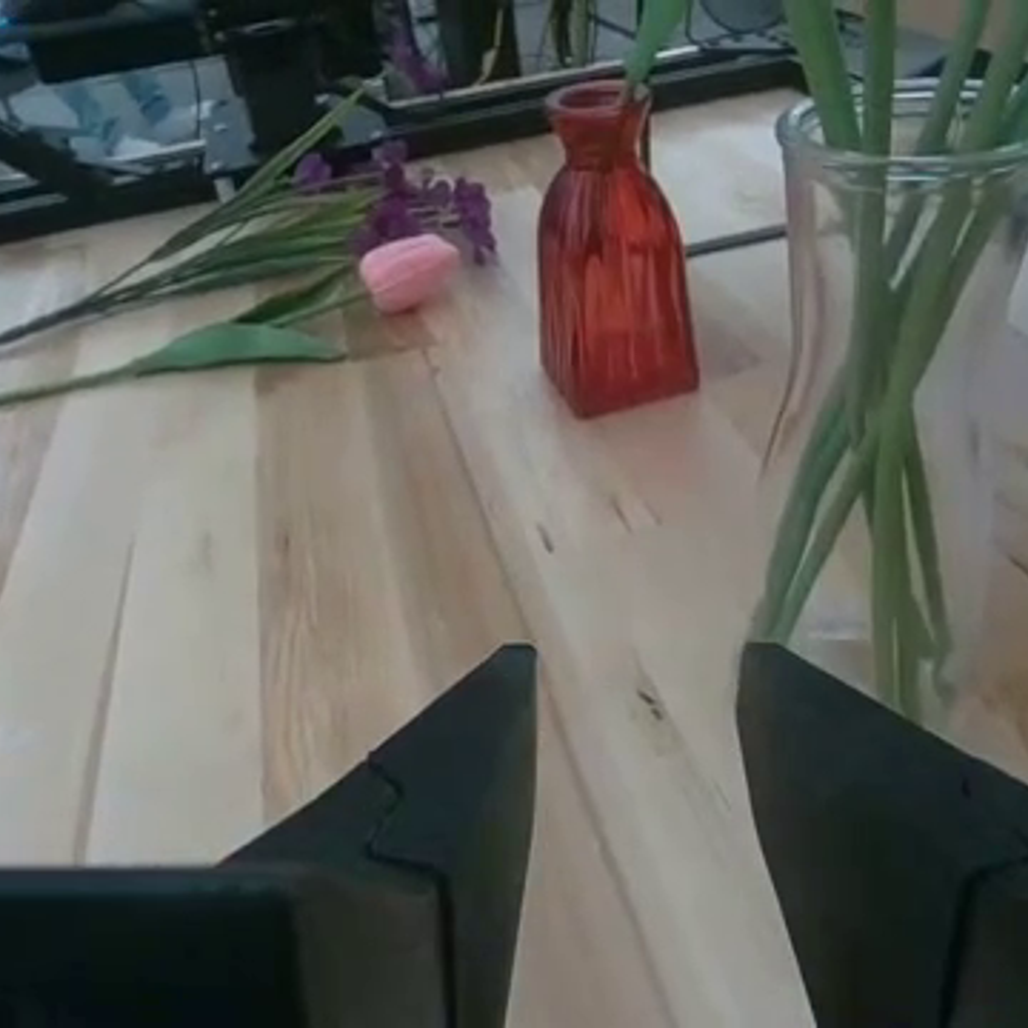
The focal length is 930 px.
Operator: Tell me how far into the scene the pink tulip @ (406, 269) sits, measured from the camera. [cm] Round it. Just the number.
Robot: 44
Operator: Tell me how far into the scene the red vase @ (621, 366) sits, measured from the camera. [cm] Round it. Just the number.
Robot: 35
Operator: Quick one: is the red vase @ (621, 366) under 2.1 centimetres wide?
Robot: No
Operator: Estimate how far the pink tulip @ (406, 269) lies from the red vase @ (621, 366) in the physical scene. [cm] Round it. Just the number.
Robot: 15
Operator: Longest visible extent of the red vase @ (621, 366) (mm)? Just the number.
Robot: 116
